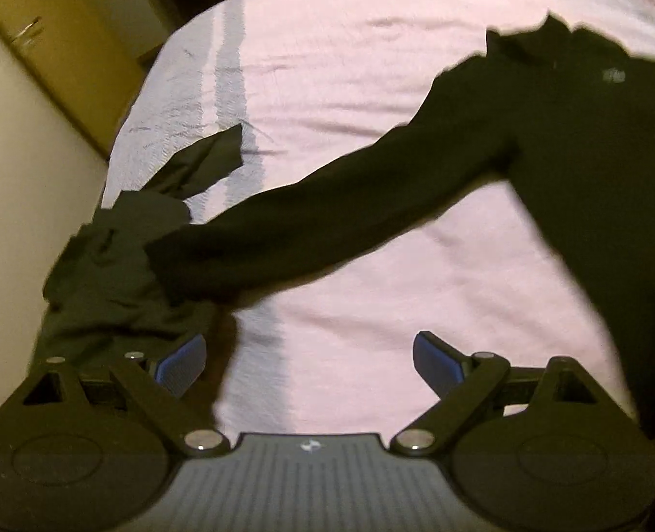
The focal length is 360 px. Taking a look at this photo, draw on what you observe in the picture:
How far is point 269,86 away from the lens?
66.0cm

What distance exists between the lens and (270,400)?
0.36 m

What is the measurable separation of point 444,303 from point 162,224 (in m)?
0.39

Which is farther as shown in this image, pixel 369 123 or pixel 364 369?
pixel 369 123

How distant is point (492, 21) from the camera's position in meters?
0.60

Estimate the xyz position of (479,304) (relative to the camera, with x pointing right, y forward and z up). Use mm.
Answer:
(156, 354, -40)

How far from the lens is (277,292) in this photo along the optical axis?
0.43 metres

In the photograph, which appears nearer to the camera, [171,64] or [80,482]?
[80,482]

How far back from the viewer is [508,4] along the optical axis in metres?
0.62

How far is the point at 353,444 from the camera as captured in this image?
0.06 m

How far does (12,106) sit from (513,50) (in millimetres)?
1933

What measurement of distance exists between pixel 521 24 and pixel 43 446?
88.6cm

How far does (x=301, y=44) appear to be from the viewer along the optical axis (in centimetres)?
70.8

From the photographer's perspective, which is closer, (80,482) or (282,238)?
(80,482)

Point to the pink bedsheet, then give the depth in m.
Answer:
(356, 84), 0.589 m

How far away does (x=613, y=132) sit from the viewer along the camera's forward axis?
0.39 m

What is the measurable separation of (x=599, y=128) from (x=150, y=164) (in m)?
0.79

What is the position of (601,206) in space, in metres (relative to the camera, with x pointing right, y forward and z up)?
(0.333, 0.350, 0.070)

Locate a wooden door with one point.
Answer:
[41,26]
